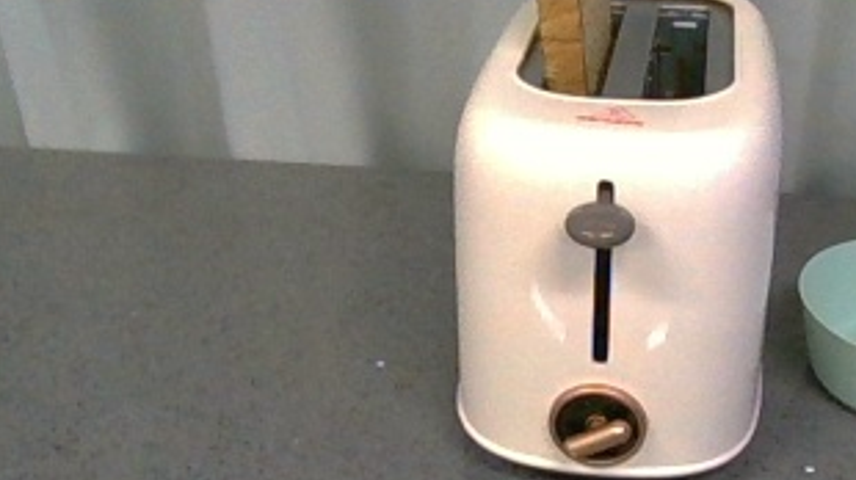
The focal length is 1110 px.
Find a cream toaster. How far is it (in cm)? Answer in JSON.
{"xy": [614, 208], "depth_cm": 38.1}
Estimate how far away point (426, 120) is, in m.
0.751
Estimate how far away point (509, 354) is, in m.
0.436
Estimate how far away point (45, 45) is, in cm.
72.4
